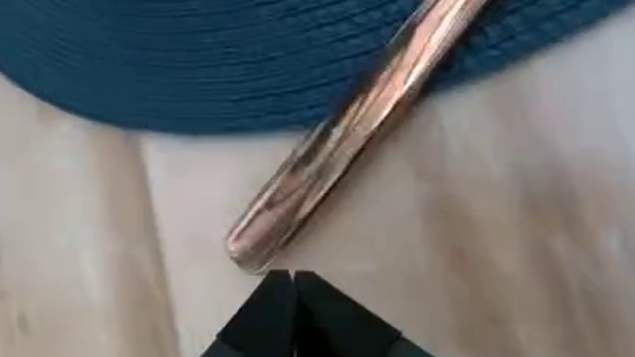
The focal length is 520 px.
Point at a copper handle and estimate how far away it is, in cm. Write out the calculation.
Pixel: (311, 171)
Edge pixels: (373, 72), (411, 104)
Size in the image = √((411 - 373)² + (104 - 72)²) = 50 px
Physical size ≈ 1.2 cm
Distance from the camera = focal length · physical size / size in the image = 520 · 1.2 / 50 = 12.5 cm
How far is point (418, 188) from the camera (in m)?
0.123
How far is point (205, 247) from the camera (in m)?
0.150
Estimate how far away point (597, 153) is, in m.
0.106
